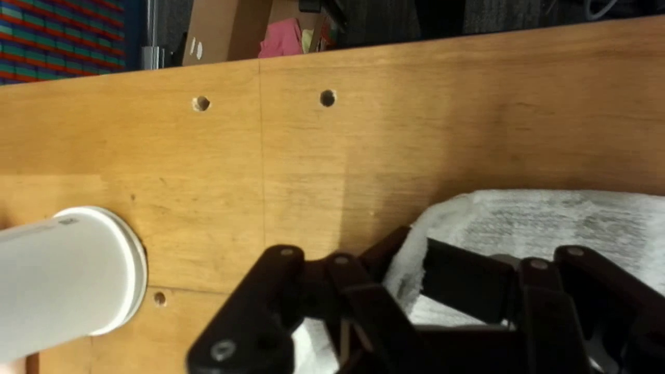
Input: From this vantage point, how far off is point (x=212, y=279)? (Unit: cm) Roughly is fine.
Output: 24 cm
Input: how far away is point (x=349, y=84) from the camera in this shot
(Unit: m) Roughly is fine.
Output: 0.20 m
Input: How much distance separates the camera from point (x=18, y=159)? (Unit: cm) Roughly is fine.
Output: 29 cm
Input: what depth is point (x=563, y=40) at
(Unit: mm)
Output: 171 mm
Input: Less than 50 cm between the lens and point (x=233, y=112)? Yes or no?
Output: yes
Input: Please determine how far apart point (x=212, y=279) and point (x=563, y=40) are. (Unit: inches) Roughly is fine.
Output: 9 in
